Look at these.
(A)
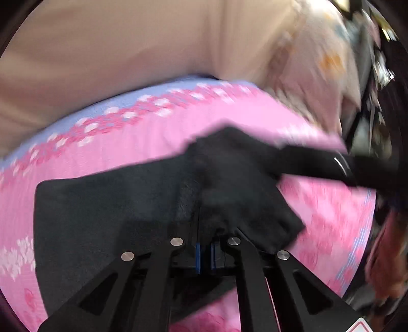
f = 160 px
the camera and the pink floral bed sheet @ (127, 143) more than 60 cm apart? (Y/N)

N

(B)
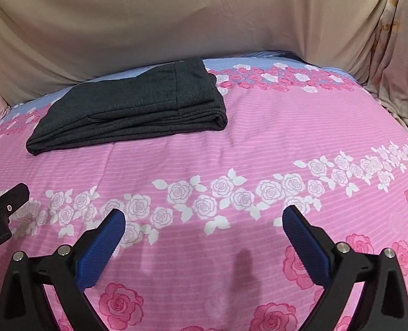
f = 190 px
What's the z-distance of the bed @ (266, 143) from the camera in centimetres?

21.8 cm

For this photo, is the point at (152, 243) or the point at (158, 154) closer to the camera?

The point at (152, 243)

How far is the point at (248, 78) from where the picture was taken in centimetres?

34.8 cm

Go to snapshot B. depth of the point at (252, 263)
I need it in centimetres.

12.7 cm

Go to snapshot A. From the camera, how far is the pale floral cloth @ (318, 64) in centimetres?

34.6 cm

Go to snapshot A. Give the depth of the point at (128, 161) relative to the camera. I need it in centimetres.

23.0 cm

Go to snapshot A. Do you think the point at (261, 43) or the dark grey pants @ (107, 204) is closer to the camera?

The dark grey pants @ (107, 204)

